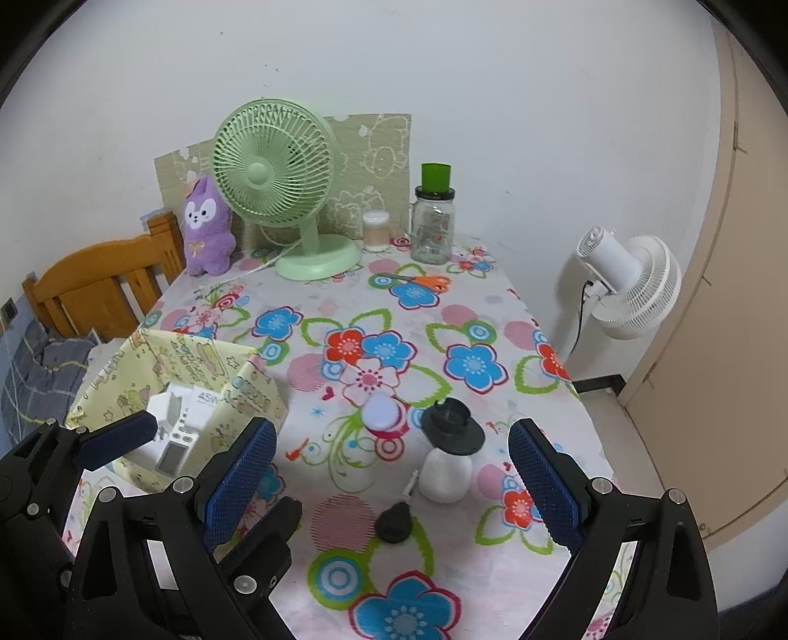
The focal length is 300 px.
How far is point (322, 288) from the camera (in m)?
0.50
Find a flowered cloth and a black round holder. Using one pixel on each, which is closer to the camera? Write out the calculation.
Flowered cloth: at (480, 563), depth: about 19.1 cm
Black round holder: at (449, 427), depth: about 27.1 cm
Comparison: 19.1 < 27.1
Closer: flowered cloth
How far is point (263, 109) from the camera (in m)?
0.30
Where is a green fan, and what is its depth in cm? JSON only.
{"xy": [275, 152], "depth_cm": 34.1}
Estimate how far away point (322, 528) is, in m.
0.22
